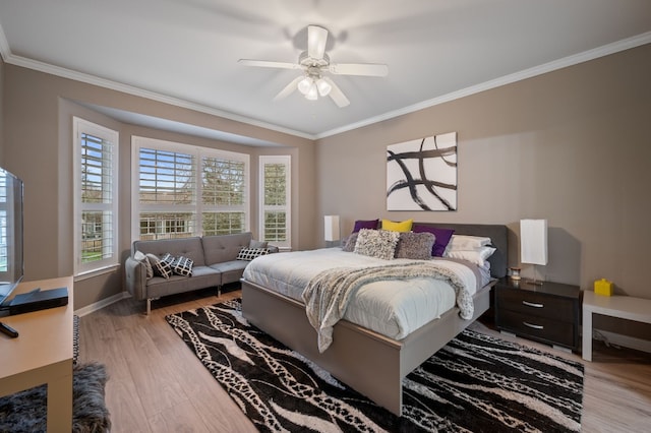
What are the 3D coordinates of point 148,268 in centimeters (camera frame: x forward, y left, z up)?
(328, 221, -65)

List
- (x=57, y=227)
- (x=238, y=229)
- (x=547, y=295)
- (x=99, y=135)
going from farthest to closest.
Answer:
1. (x=238, y=229)
2. (x=99, y=135)
3. (x=57, y=227)
4. (x=547, y=295)

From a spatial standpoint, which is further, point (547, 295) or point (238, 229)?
point (238, 229)

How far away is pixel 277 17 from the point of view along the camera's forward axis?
2.12 m

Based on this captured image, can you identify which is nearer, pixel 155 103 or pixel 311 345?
pixel 311 345

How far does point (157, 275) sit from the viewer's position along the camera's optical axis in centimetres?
344

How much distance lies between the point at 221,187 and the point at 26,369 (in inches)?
163

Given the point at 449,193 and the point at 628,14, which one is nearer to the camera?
the point at 628,14

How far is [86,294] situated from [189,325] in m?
1.54

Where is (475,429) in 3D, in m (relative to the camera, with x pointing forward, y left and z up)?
(1.56, -0.89, -1.26)

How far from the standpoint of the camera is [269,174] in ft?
17.4

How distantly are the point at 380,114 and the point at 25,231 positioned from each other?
4.61 meters

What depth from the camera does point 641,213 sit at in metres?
2.38

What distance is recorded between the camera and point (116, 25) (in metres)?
2.21

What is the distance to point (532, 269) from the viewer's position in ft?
9.68

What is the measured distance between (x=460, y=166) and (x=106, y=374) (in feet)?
13.4

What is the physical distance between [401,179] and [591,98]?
2.14 m

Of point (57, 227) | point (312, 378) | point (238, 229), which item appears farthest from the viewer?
point (238, 229)

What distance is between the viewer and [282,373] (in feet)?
6.82

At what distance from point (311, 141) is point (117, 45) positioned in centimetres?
345

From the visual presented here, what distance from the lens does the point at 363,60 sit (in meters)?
2.72

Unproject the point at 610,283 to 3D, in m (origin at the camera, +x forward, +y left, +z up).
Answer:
(2.48, -2.68, -0.63)

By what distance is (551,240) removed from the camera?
2828mm
